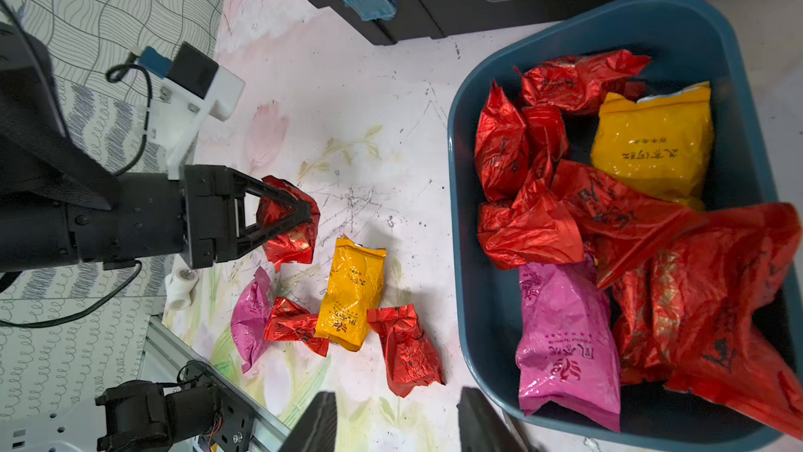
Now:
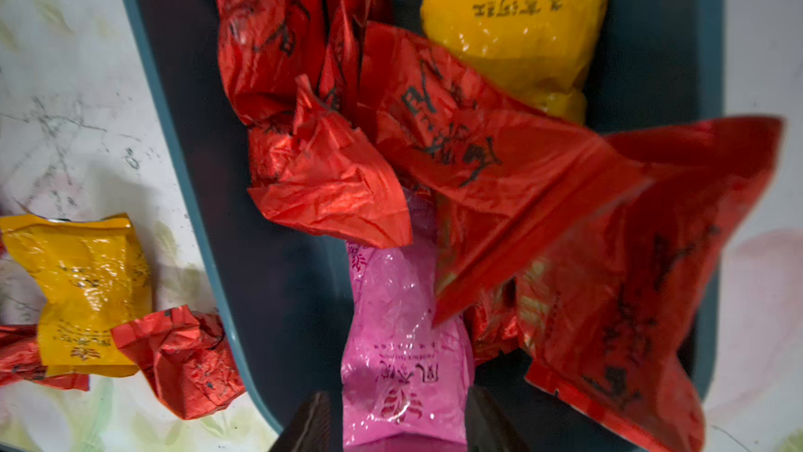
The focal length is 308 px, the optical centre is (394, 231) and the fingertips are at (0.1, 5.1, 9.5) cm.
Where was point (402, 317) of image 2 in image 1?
[568, 317]
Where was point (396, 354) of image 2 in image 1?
[563, 339]
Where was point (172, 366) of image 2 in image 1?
[393, 342]
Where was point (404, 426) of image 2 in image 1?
[566, 384]
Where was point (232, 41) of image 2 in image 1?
[490, 165]
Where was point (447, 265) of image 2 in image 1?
[605, 270]
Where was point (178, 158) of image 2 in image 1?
[454, 213]
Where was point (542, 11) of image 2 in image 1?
[664, 157]
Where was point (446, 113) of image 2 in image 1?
[605, 202]
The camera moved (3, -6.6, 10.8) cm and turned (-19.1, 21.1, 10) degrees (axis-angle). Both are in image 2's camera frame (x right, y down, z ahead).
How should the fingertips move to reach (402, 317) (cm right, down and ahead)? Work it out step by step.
In image 1: (568, 317)
Lens distortion: small
Without the rotation = (568, 317) rotated by (19.1, -21.1, -10) degrees = (439, 190)
Shift in y = 190 - 317 = -127 px
Pixels from centre = 190 - 231 = -41 px
Depth = (focal length · move down - pixels from centre · move ahead) / shift = (308 · (-6.6) - (-41) · 10.8) / (-127) = (-2032.8 - (-442.8)) / (-127) = -1590 / (-127) = 12.5 cm
Right of the camera ≈ 0.3 cm
Down from the camera ≈ 3.2 cm
Offset = (right, down, depth) - fingertips = (0.3, 3.2, 12.5) - (0.1, 5.1, 9.5) = (0.2, -1.9, 3.0) cm
Between the fingers? no
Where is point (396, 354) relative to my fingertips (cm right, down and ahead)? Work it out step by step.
In image 1: (563, 339)
Lens distortion: small
Without the rotation = (563, 339) rotated by (19.1, -21.1, -10) degrees = (436, 209)
Shift in y = 209 - 354 = -145 px
Pixels from centre = 209 - 231 = -22 px
Depth = (focal length · move down - pixels from centre · move ahead) / shift = (308 · (-6.6) - (-22) · 10.8) / (-145) = (-2032.8 - (-237.6)) / (-145) = -1795.2 / (-145) = 12.4 cm
Right of the camera ≈ 0.1 cm
Down from the camera ≈ 4.6 cm
Offset = (right, down, depth) - fingertips = (0.1, 4.6, 12.4) - (0.1, 5.1, 9.5) = (0.0, -0.5, 2.9) cm
Between the fingers? no
